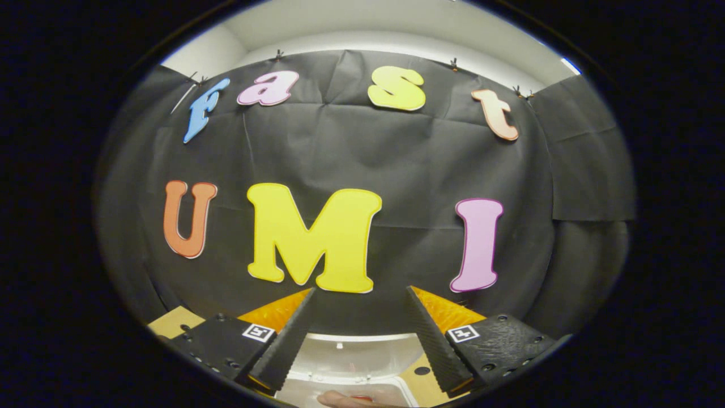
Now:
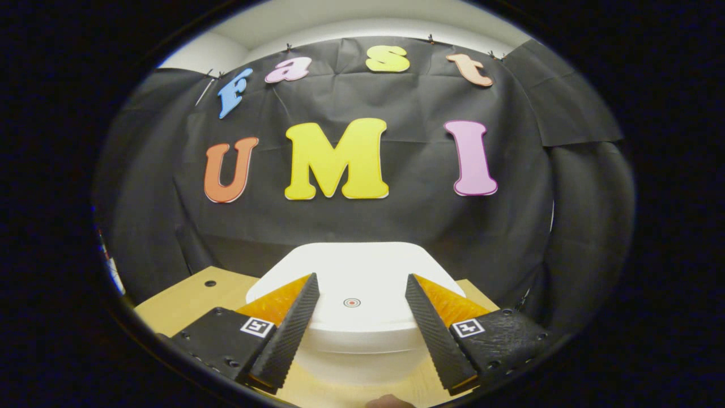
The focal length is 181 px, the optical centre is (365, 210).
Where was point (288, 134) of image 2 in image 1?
[249, 194]
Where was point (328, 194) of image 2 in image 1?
[300, 281]
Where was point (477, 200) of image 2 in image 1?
[470, 294]
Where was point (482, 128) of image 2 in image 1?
[500, 208]
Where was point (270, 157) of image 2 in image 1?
[230, 219]
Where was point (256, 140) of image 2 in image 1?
[214, 190]
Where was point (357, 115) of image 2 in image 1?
[343, 179]
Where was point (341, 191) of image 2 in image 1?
[315, 281]
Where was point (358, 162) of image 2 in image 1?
[338, 253]
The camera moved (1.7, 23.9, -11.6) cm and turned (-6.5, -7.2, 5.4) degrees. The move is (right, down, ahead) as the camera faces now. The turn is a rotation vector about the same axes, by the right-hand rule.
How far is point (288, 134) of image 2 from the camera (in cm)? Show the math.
In image 1: (249, 194)
Lens distortion: too large to triangulate
Depth ~ 56.2 cm
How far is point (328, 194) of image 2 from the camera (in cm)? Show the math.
In image 1: (300, 281)
Lens distortion: too large to triangulate
Depth ~ 57.6 cm
